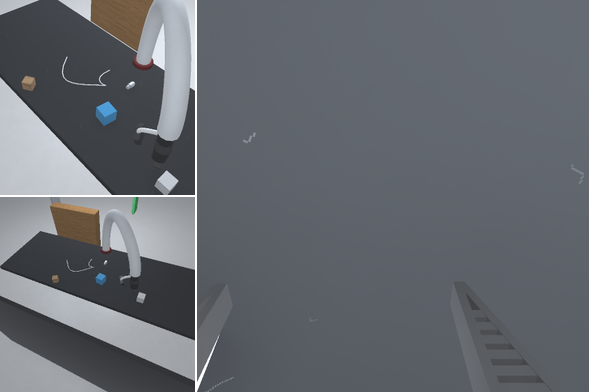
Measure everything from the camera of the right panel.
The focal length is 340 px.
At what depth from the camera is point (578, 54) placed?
85 millimetres

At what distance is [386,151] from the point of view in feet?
0.305

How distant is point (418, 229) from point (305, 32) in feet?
0.207

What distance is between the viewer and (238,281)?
0.111 m

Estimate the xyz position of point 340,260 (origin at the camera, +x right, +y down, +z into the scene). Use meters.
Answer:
(-0.017, 0.021, 0.109)

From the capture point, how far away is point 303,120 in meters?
0.087

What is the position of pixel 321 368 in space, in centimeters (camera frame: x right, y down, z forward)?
(-2.9, 6.9, 13.3)

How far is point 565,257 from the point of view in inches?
4.49

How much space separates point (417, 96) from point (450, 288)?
6.7 centimetres

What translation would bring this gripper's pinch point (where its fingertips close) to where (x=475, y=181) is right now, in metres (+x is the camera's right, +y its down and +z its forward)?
(0.039, -0.032, 0.004)

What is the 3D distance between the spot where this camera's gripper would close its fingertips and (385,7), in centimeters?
7.4

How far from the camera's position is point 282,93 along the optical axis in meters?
0.084

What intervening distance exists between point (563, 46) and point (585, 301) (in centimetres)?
8.8

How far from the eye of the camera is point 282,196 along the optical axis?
3.82 inches

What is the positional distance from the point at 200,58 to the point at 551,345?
152mm

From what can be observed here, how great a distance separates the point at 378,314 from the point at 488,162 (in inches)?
2.60

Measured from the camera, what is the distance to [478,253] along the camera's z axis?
0.111m

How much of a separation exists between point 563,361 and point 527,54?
0.391 feet

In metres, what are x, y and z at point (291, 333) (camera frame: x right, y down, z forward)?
(-0.038, 0.051, 0.123)

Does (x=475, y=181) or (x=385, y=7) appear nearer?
(x=385, y=7)

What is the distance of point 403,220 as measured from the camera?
104 millimetres
